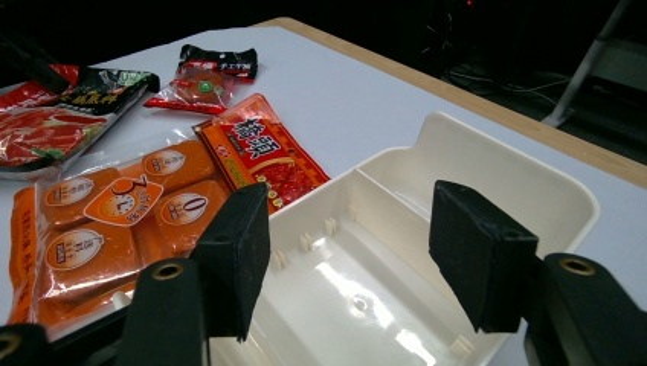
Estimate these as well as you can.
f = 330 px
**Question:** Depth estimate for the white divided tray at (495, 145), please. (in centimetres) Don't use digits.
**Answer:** Twenty-three centimetres.

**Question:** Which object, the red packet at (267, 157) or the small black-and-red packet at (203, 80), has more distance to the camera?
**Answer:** The small black-and-red packet.

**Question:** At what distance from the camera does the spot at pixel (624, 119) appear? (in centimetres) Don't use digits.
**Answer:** One hundred fifty-four centimetres.

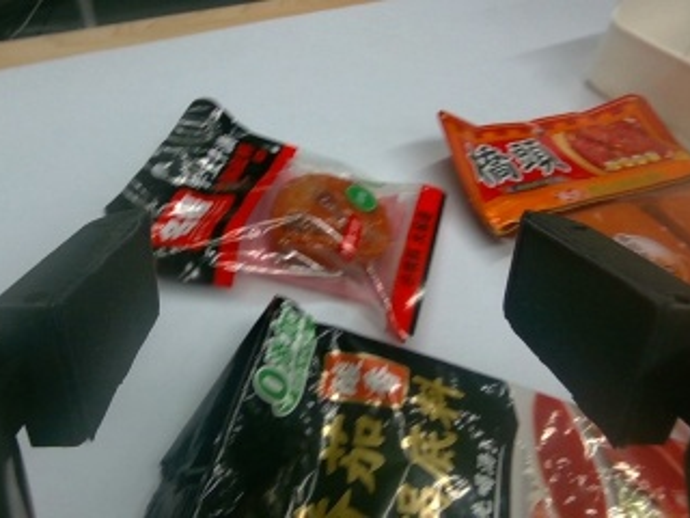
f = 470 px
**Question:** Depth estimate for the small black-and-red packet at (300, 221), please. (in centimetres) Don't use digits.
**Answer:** Twenty-two centimetres.

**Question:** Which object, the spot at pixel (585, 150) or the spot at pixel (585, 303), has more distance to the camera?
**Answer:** The spot at pixel (585, 150).

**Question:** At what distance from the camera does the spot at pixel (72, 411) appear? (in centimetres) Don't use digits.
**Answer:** Seven centimetres.

